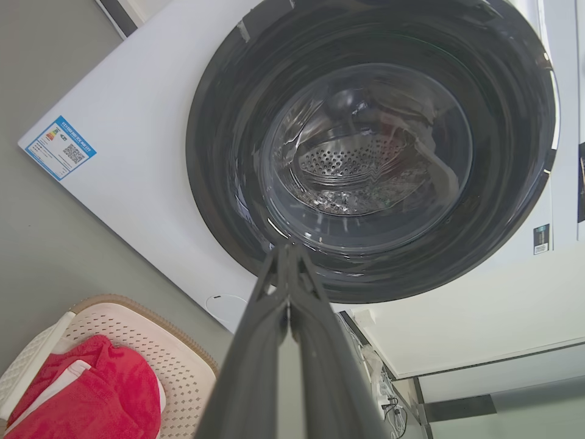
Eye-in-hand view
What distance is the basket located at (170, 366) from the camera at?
About 444 millimeters
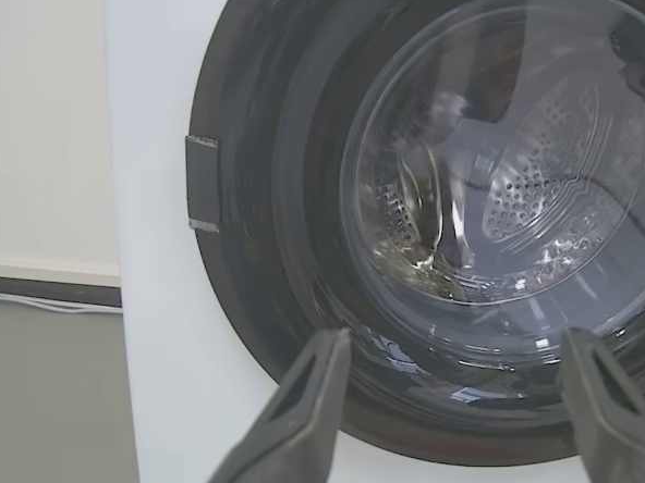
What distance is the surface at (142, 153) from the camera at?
About 389 millimeters
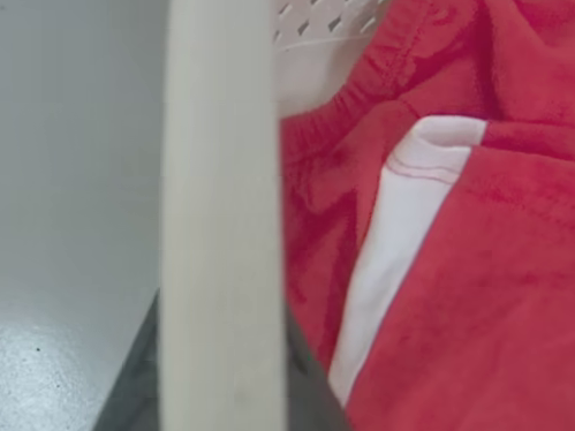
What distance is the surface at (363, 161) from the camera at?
About 154 millimeters
